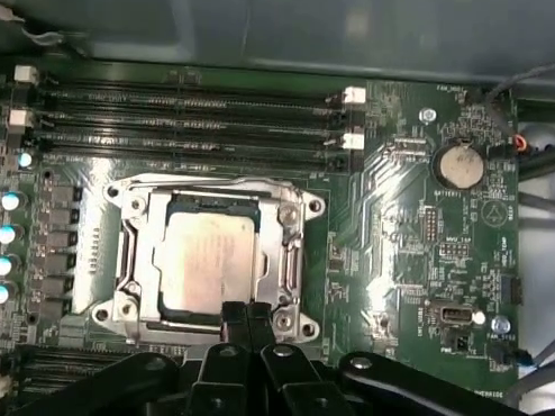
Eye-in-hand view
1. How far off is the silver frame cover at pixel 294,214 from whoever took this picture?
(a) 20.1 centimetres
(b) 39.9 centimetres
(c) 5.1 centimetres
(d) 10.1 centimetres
(a)
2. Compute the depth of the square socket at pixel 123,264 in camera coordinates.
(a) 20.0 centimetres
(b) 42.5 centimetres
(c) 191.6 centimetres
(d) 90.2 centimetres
(a)
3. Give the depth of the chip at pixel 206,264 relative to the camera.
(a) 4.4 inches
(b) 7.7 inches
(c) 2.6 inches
(b)
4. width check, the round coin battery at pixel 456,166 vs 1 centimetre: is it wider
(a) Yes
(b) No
(a)
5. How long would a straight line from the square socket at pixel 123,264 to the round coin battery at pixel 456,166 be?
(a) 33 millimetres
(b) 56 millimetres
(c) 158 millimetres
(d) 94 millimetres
(c)
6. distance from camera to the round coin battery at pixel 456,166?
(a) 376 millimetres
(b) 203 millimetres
(b)
